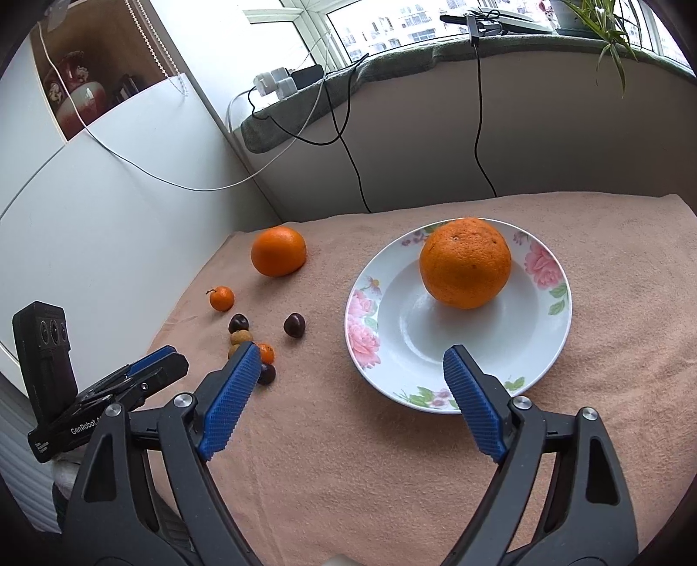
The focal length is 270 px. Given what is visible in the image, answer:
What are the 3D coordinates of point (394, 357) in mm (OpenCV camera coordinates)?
(33, 61, 191)

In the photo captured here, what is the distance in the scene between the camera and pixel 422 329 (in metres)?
0.211

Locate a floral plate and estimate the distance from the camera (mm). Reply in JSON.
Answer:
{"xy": [370, 301], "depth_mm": 229}

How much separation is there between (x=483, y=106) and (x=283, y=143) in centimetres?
37.3

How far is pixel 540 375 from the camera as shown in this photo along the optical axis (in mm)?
119

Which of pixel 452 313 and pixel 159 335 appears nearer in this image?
pixel 452 313

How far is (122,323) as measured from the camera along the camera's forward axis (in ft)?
1.055

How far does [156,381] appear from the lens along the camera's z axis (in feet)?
0.443

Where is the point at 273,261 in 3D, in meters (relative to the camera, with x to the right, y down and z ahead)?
(-0.095, -0.017, 0.325)

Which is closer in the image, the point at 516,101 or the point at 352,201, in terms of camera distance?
the point at 516,101

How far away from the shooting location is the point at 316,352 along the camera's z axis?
24.5 cm

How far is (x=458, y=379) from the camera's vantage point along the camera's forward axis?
0.297 feet

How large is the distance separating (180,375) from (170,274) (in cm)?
34.1

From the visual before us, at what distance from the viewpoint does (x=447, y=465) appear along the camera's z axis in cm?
13.0

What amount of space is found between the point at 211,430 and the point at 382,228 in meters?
0.300

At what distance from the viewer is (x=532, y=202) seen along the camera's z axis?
0.822 feet

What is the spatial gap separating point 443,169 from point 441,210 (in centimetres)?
14.4

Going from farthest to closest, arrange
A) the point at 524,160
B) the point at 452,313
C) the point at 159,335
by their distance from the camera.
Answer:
the point at 159,335 → the point at 524,160 → the point at 452,313
